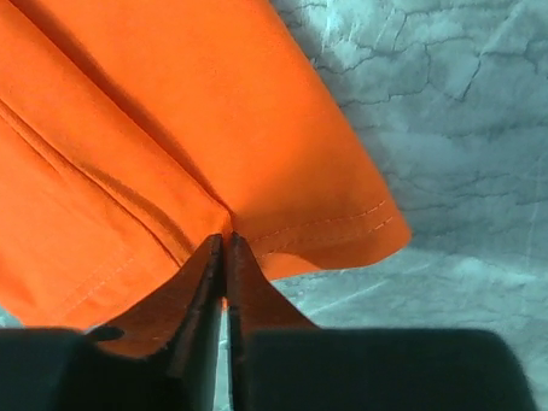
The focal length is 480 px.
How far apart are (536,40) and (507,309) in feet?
0.295

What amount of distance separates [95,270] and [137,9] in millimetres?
115

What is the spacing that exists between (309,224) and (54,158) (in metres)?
0.089

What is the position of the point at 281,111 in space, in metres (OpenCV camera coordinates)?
(0.002, -0.026, 0.130)

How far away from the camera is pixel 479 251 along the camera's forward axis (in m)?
0.149

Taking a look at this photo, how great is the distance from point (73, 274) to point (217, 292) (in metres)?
0.126

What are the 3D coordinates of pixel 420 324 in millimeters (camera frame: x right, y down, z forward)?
(52, 43, 175)

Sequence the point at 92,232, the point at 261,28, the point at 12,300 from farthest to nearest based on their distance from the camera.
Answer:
the point at 12,300 → the point at 92,232 → the point at 261,28

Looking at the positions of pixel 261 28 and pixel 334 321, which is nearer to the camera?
pixel 261 28

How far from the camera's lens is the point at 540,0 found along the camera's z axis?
4.11 inches

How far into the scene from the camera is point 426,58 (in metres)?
0.117

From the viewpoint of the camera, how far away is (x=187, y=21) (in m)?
0.119

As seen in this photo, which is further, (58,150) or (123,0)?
(58,150)

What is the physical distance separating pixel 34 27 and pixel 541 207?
0.151m

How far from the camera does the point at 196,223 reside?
0.161 meters

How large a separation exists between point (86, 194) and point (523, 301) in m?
0.152

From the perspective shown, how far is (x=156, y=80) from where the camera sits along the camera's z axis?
13.2 centimetres

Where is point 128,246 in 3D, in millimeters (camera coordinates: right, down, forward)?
(-56, 16, 180)

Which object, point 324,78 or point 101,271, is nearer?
point 324,78

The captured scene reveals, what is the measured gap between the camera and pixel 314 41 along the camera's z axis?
0.393ft

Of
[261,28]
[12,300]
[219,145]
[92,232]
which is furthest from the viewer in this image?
[12,300]

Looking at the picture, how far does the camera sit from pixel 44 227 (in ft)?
0.609

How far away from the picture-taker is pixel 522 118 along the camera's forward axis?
4.78 inches
